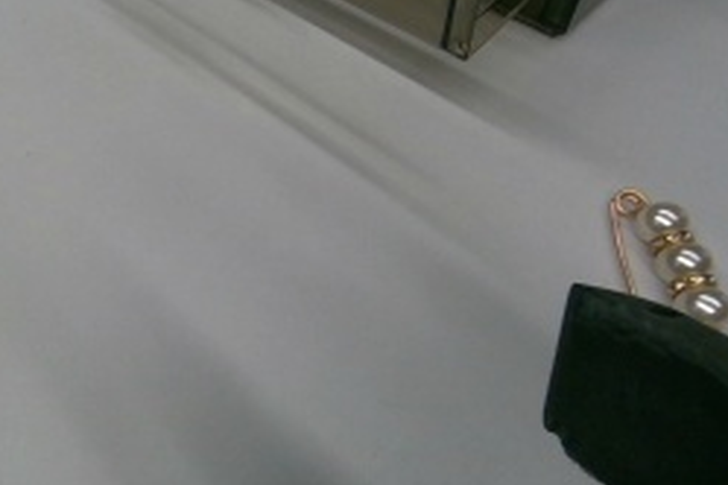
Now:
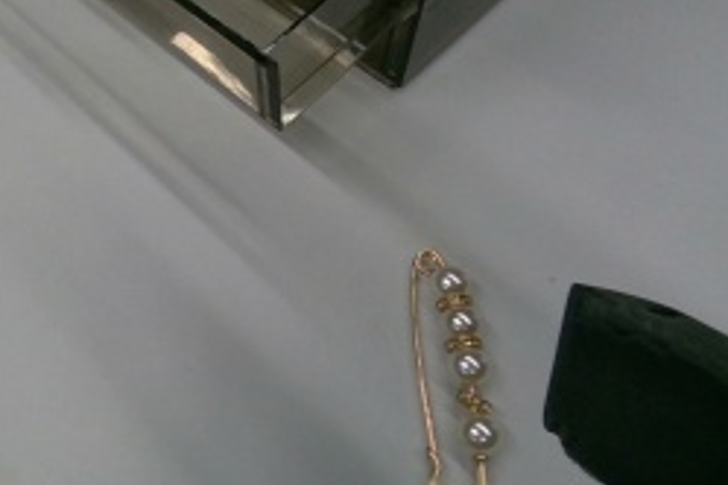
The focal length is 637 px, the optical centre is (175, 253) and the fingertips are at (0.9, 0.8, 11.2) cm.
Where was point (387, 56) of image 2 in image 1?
[550, 3]
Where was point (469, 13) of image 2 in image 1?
out of view
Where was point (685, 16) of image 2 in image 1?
out of view
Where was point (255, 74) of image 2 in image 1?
out of view
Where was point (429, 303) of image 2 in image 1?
[637, 246]
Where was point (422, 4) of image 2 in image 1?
out of view
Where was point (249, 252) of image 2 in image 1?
[417, 203]
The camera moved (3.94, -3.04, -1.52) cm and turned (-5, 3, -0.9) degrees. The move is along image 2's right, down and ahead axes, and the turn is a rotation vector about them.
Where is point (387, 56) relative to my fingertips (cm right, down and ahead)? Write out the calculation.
Same point in image 1: (550, 3)
Lens distortion: small
Without the rotation = (550, 3) rotated by (5, -3, 0.9) degrees = (524, -49)
Disparity in x = 524 - 387 = 137 px
Pixels from centre = 524 - 175 = 349 px
Depth = (focal length * move right - pixels from centre * move ahead) / disparity = (637 * 3.94 - 349 * (-1.52)) / 137 = (2509.78 - (-530.48)) / 137 = 3040.26 / 137 = 22.2 cm
Right of the camera = (x - centre x) * depth / focal length = (387 - 175) * 22.2 / 637 = 7.4 cm
Down from the camera = (y - centre y) * depth / focal length = (56 - 253) * 22.2 / 637 = -6.9 cm
From the fingertips = (right, down, depth) - fingertips = (7.4, -6.9, 22.2) - (0.9, 0.8, 11.2) = (6.5, -7.7, 11.0) cm
Between the fingers? no
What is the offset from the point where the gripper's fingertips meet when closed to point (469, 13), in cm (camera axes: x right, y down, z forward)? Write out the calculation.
Same point in image 1: out of view, so can't triangulate
Depth by eye ≈ 21.9 cm
Right of the camera = (x - centre x) * depth / focal length = (469 - 175) * 21.9 / 637 = 10.1 cm
Down from the camera = (y - centre y) * depth / focal length = (13 - 253) * 21.9 / 637 = -8.3 cm
From the fingertips = (right, down, depth) - fingertips = (10.1, -8.3, 21.9) - (0.9, 0.8, 11.2) = (9.2, -9.1, 10.7) cm
Between the fingers? no
